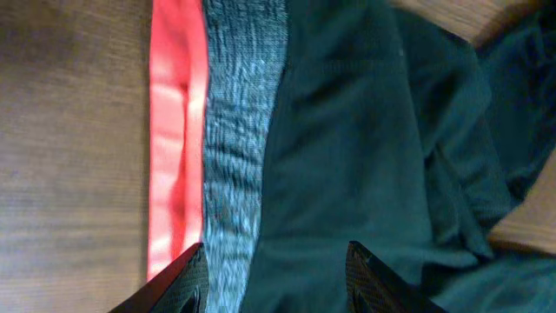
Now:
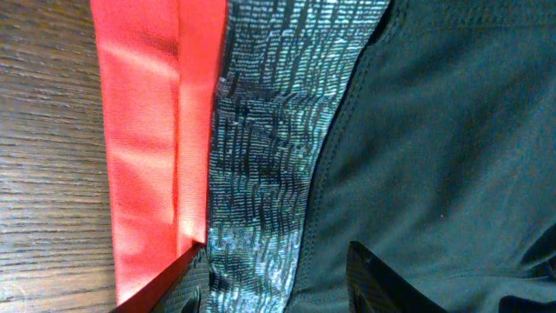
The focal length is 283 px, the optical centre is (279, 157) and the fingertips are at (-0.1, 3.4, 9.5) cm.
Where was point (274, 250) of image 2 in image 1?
[243, 204]
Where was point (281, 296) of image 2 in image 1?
[250, 239]
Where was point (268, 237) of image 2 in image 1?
[239, 194]
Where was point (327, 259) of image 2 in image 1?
[280, 214]
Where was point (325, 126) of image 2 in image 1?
[266, 125]
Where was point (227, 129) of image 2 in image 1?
[211, 126]
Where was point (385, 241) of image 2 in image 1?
[318, 206]
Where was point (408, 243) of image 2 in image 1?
[336, 209]
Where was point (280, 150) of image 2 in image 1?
[241, 139]
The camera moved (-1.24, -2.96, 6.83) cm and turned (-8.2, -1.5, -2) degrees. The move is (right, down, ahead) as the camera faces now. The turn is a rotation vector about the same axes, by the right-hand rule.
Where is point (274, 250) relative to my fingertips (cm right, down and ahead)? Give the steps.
Same point in image 1: (243, 204)
Lens distortion: small
Without the rotation = (243, 204) rotated by (8.2, 1.5, 2) degrees = (250, 162)
Shift in y = 162 − 250 = -88 px
Pixels from centre = 162 − 157 = 5 px
Depth = (focal length × move down − pixels from centre × move ahead) ÷ shift = (283 × (-2.96) − 5 × 6.83) ÷ (-88) = (-837.68 − 34.15) ÷ (-88) = -871.83 ÷ (-88) = 9.9 cm
Right of the camera = (x − centre x) × depth ÷ focal length = (274 − 279) × 9.9 ÷ 283 = -0.2 cm
Down from the camera = (y − centre y) × depth ÷ focal length = (250 − 157) × 9.9 ÷ 283 = 3.3 cm
Offset = (right, down, depth) − fingertips = (-0.2, 3.3, 9.9) − (-0.1, 3.4, 9.5) = (-0.1, -0.1, 0.4) cm
Between the fingers? yes
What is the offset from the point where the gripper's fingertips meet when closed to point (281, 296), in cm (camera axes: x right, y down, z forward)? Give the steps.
Same point in image 1: (250, 239)
Lens distortion: small
Without the rotation = (250, 239) rotated by (8.2, 1.5, 2) degrees = (256, 196)
Shift in y = 196 − 296 = -100 px
Pixels from centre = 196 − 157 = 39 px
Depth = (focal length × move down − pixels from centre × move ahead) ÷ shift = (283 × (-2.96) − 39 × 6.83) ÷ (-100) = (-837.68 − 266.37) ÷ (-100) = -1104.05 ÷ (-100) = 11.0 cm
Right of the camera = (x − centre x) × depth ÷ focal length = (281 − 279) × 11.0 ÷ 283 = 0.1 cm
Down from the camera = (y − centre y) × depth ÷ focal length = (296 − 157) × 11.0 ÷ 283 = 5.4 cm
Offset = (right, down, depth) − fingertips = (0.1, 5.4, 11.0) − (-0.1, 3.4, 9.5) = (0.2, 2.0, 1.5) cm
Between the fingers? no
